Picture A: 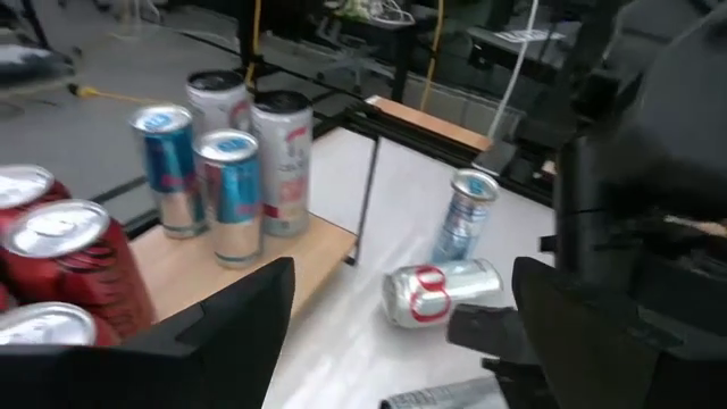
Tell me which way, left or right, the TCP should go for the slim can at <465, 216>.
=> right
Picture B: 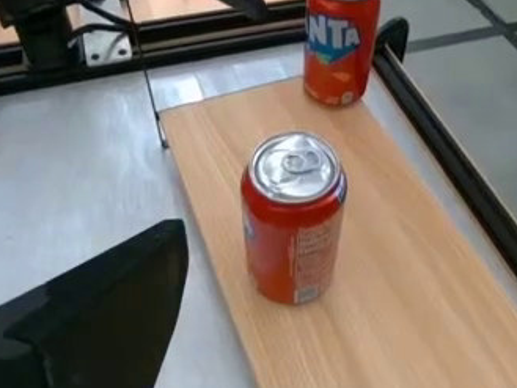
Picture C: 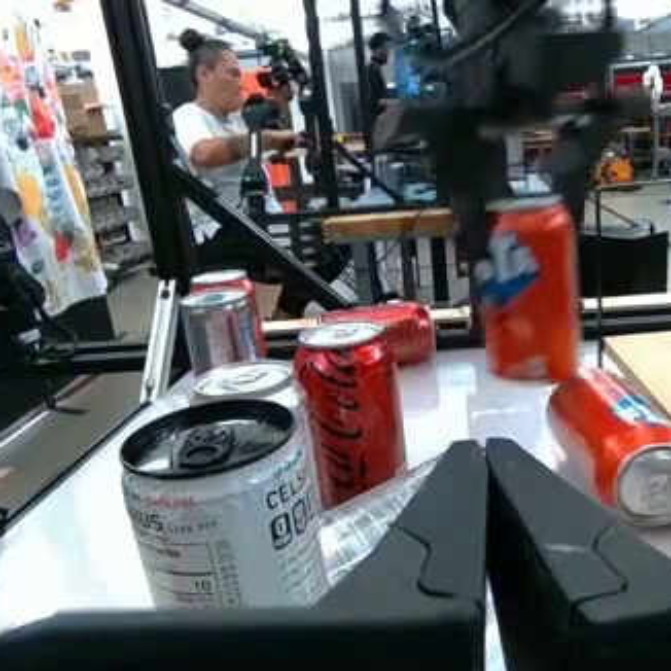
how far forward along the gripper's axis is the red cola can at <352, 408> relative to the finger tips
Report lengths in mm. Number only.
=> 275
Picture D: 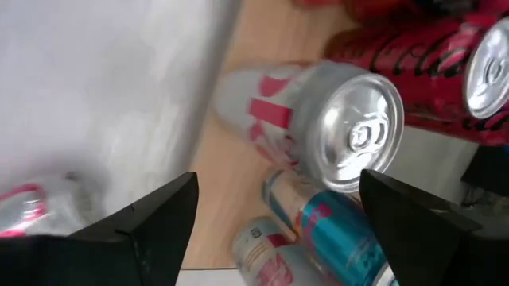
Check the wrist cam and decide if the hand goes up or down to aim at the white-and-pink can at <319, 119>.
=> up
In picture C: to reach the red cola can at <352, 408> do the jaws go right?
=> No.
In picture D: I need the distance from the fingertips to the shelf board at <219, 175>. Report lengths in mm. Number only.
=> 122
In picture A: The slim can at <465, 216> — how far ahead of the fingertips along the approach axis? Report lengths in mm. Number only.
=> 287
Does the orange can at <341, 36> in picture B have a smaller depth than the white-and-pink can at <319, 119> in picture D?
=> No.
